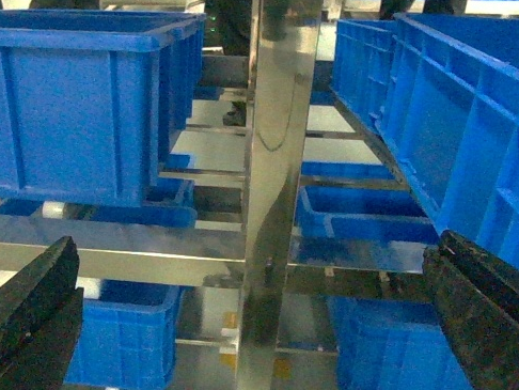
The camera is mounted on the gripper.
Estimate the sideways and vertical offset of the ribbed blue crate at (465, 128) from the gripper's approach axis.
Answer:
It's 19.9 cm to the right and 10.4 cm down in the gripper's frame.
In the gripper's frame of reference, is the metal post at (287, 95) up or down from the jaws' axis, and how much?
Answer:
The up/down offset of the metal post at (287, 95) from the tool axis, in the gripper's frame, is 5.7 cm down.
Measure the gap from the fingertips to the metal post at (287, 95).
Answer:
Close to 22.0 cm.
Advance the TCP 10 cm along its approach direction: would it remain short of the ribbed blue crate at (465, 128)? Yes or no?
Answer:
Yes
